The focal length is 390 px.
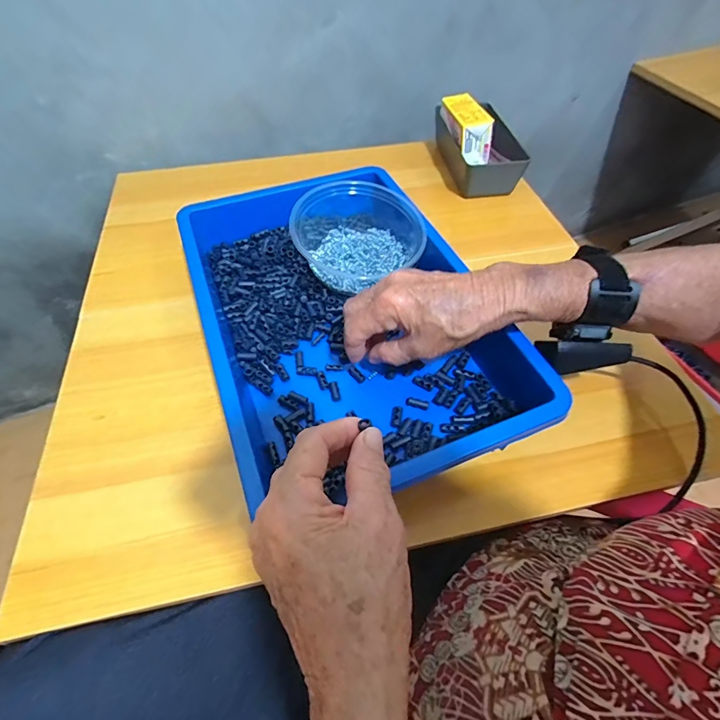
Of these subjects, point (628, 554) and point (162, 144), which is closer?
point (628, 554)

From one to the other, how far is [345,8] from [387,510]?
0.686 metres

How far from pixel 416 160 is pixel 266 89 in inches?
9.94

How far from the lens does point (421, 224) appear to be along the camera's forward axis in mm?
417

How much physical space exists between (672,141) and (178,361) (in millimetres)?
1491

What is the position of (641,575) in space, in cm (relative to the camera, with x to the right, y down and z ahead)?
(15.5, 11.9, 21.6)

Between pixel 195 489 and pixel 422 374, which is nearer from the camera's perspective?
pixel 195 489

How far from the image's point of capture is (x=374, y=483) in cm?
19.9

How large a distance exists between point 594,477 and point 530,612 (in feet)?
0.414

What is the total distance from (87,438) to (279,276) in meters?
0.239

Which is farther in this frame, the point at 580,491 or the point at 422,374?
the point at 422,374

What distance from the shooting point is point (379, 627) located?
15.8 centimetres

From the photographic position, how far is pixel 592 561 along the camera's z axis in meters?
0.247

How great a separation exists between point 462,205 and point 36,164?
601 millimetres

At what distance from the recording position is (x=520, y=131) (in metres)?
0.928

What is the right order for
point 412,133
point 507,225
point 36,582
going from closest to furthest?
point 36,582 < point 507,225 < point 412,133

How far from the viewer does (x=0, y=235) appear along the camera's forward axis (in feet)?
1.965

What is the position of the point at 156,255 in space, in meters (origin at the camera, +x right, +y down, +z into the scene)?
(-0.248, -0.127, 0.479)

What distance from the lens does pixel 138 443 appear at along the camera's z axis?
1.136 ft

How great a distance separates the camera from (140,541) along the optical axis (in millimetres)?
301

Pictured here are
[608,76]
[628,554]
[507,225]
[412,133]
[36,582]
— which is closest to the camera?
[628,554]

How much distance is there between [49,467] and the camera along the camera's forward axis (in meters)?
0.334

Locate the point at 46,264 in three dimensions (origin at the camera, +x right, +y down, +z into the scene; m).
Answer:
(-0.526, -0.161, 0.660)
